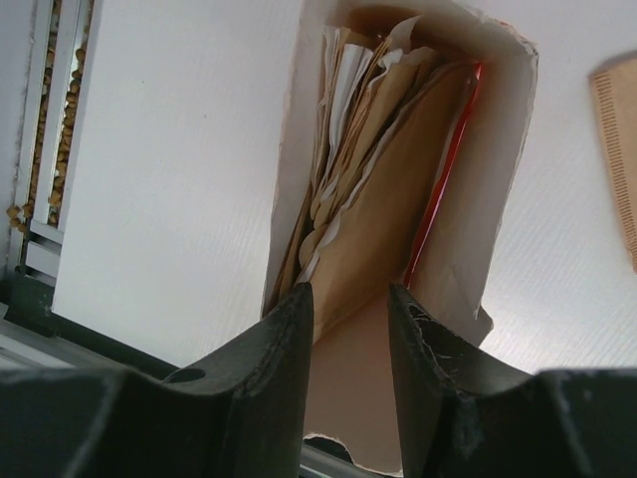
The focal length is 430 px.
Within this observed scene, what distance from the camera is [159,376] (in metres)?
0.32

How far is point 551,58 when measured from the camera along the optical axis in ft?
0.66

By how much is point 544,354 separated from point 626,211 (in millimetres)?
98

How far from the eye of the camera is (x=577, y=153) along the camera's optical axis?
0.695 feet

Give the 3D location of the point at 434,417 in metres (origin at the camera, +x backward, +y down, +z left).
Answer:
(-0.059, 0.025, -0.016)

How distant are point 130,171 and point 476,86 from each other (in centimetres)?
20.4

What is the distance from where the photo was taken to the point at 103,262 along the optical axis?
0.971 feet

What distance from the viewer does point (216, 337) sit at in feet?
0.98

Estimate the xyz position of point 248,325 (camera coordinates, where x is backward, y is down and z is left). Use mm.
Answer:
(-290, 58, 46)

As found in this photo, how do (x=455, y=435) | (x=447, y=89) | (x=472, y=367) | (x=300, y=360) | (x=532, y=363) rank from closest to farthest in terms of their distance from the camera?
1. (x=455, y=435)
2. (x=472, y=367)
3. (x=300, y=360)
4. (x=447, y=89)
5. (x=532, y=363)

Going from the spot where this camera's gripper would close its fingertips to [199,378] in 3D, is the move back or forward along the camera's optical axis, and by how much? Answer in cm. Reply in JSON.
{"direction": "back", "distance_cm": 7.7}

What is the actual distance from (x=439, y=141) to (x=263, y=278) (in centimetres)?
13.8

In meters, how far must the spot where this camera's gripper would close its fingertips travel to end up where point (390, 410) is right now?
0.05

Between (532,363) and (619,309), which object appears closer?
(619,309)

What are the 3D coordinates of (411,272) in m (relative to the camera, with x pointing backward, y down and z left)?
(-0.242, 0.019, -0.054)

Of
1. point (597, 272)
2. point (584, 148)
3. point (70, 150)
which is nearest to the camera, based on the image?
point (584, 148)

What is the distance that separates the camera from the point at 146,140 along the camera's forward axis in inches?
10.20

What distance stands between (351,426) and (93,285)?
229 mm

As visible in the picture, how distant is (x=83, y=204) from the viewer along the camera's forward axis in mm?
283

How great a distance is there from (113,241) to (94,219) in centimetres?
1.8

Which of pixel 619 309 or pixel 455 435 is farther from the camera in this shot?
pixel 619 309

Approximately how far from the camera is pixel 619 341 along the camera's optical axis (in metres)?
0.24

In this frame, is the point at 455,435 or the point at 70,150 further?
the point at 70,150

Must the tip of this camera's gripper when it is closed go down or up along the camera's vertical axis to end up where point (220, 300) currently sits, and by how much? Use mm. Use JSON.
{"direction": "down", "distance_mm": 22}

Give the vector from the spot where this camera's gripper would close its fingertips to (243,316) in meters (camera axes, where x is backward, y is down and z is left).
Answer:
(-0.140, 0.033, 0.060)

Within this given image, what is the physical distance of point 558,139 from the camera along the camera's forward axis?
0.21m

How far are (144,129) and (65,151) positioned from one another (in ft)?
0.25
